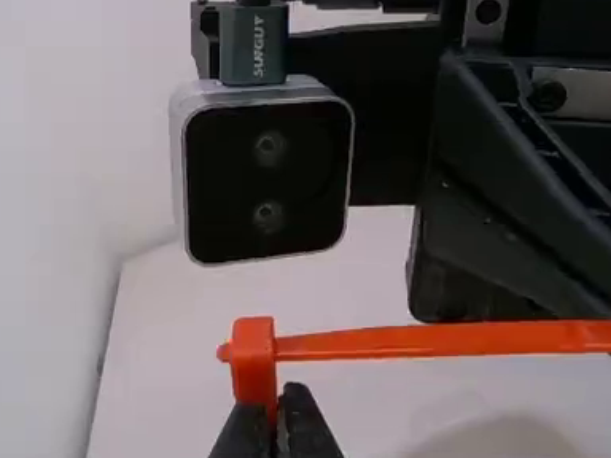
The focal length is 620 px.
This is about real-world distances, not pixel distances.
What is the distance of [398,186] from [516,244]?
0.049 metres

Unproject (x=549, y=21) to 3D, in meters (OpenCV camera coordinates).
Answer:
(0.054, -0.046, 0.137)

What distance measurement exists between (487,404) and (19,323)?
1.486 feet

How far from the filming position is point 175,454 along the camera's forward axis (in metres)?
0.581

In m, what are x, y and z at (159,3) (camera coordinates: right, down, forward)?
(-0.200, -0.309, 0.822)

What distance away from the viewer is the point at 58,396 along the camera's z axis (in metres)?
0.643

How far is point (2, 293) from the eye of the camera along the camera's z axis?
24.32 inches

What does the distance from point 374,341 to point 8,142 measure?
0.779 metres

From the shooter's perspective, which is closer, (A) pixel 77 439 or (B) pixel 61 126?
(A) pixel 77 439

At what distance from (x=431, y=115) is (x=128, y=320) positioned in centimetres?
72.0

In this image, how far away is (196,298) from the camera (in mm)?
791

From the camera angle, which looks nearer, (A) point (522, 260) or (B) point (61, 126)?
(A) point (522, 260)

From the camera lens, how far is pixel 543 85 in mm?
128

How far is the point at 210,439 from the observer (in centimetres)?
58.1

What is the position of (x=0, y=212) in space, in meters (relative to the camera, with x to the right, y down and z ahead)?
(-0.342, -0.018, 0.675)

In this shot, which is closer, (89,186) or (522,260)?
(522,260)

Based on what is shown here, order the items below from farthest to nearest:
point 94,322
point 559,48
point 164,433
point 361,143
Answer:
point 94,322, point 164,433, point 361,143, point 559,48

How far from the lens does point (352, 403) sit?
555mm

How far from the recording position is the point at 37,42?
2.667 ft

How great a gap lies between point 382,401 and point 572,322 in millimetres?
473

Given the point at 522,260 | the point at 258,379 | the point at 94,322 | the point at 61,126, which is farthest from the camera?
the point at 61,126

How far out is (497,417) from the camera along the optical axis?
0.486 m
